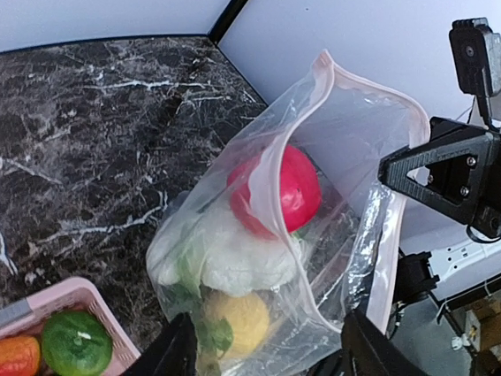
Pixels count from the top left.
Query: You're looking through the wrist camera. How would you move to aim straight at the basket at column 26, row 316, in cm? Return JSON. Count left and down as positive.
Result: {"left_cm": 21.7, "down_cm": 11.6}
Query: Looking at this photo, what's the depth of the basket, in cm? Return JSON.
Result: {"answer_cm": 19.2}
